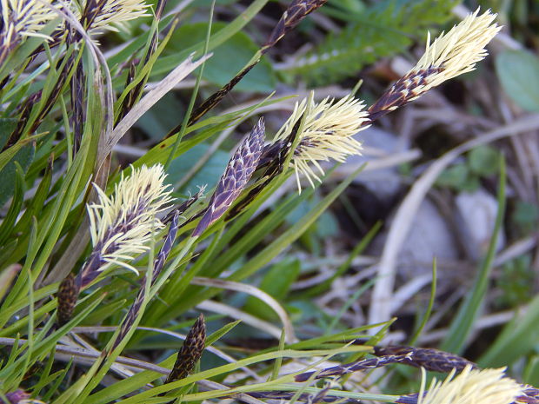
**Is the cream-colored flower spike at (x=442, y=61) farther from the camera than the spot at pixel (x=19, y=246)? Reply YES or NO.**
NO

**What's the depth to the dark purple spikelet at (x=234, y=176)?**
118 mm

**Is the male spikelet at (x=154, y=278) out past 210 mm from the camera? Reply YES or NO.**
NO

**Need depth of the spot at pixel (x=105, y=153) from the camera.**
135 mm

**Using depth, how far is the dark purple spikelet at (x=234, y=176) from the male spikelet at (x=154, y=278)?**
18 mm

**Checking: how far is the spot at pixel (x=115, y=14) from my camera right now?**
127 mm

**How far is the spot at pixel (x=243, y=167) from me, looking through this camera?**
118 mm

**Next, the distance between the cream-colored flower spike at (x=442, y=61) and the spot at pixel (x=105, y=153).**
52 mm

